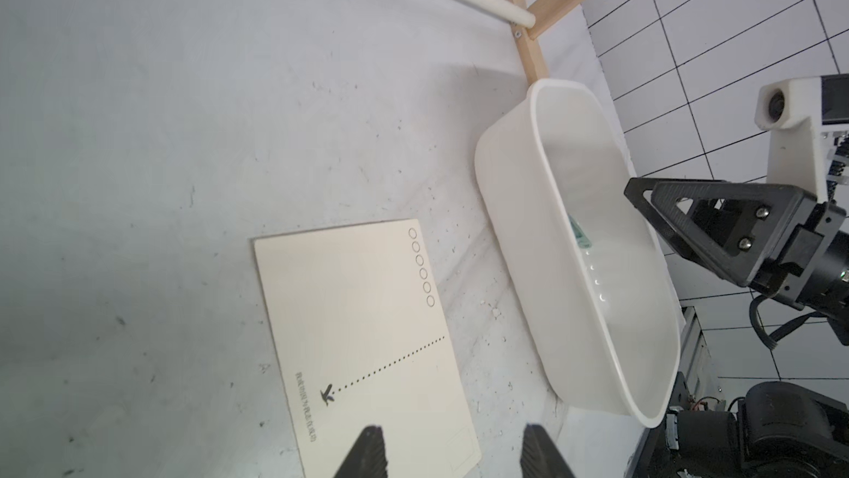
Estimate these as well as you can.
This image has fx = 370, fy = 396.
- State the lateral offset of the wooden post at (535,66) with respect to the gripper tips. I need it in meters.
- Right by 0.097 m
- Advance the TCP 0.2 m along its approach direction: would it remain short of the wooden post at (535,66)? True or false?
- True
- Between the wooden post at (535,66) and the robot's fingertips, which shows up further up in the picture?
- The wooden post at (535,66)
